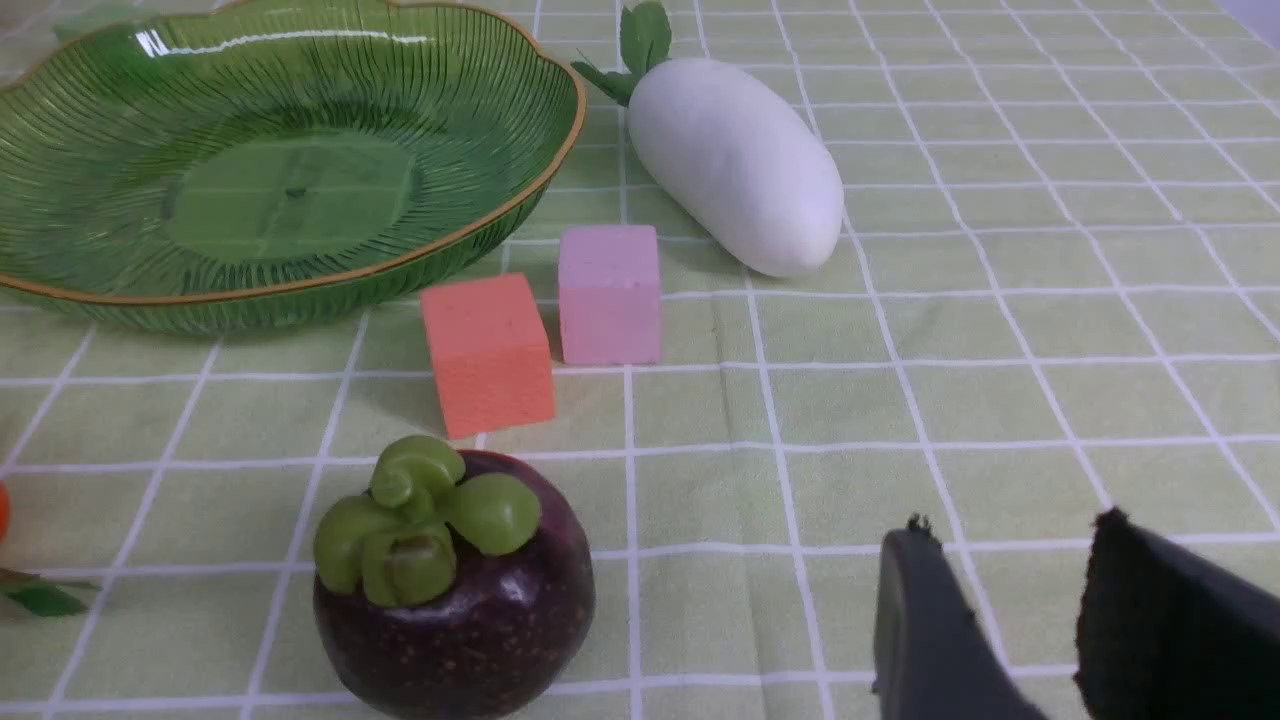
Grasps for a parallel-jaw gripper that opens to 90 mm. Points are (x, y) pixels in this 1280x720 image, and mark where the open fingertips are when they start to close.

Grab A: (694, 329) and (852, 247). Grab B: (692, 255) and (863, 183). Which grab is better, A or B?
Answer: B

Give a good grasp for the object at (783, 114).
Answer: [[658, 226], [839, 162]]

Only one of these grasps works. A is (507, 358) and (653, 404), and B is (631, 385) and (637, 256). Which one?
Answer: B

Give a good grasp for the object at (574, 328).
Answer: [[543, 300], [685, 329]]

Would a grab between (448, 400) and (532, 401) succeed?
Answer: No

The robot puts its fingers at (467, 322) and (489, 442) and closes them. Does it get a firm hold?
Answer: Yes

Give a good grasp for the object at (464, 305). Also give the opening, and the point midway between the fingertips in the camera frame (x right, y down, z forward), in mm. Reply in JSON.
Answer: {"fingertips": [[392, 394], [588, 408]], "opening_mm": 63, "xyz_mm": [-54, 8, 290]}

